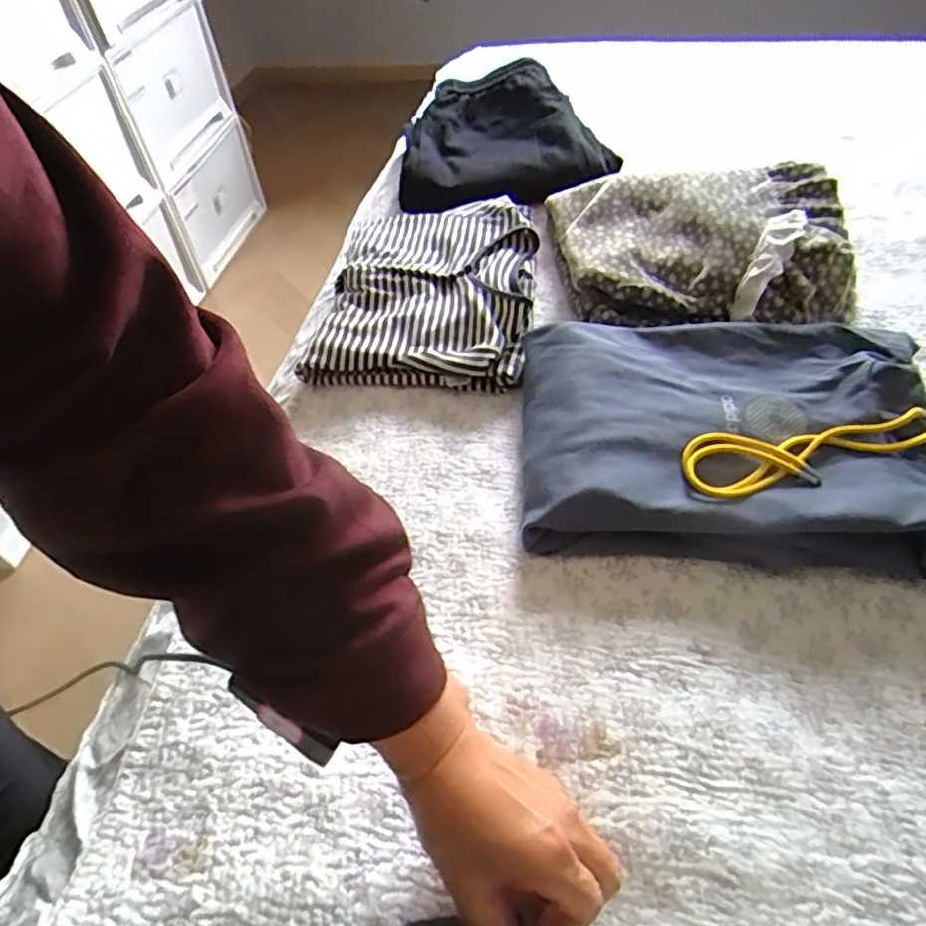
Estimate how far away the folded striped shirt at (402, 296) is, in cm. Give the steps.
Edges: (296, 362), (524, 360)
True span ≈ 24.3 cm
Span in the image = √((524 - 296)² + (362 - 360)²) = 228 px
Focal length ≈ 640 px
Distance = focal length × true span / span in the image = 640 × 24.3 / 228 = 68.2 cm
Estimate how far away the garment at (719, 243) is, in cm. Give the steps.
Edges: (556, 253), (849, 237)
True span ≈ 30.7 cm
Span in the image = √((849 - 556)² + (253 - 237)²) = 293 px
Distance = focal length × true span / span in the image = 640 × 30.7 / 293 = 67.1 cm
